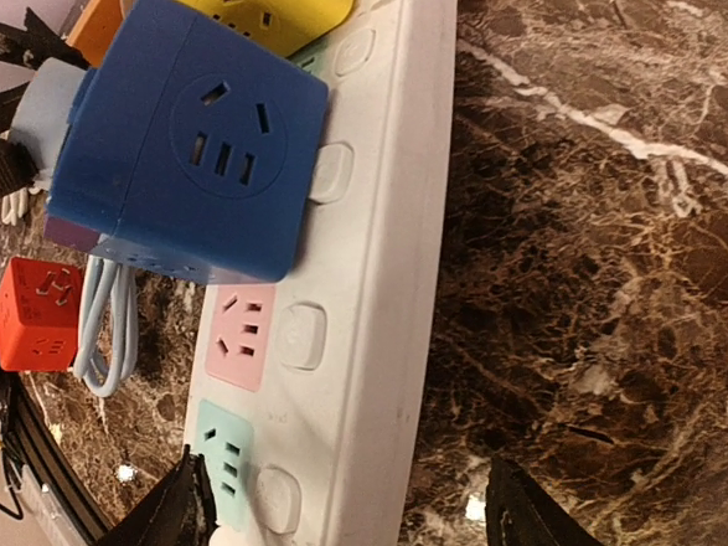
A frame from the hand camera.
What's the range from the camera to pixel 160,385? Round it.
9 in.
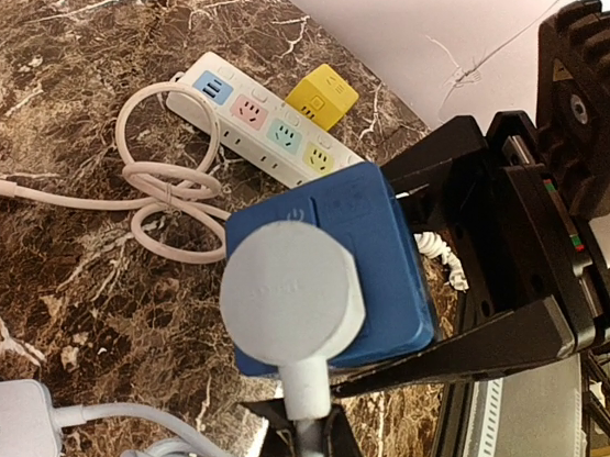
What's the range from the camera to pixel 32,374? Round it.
7 in.
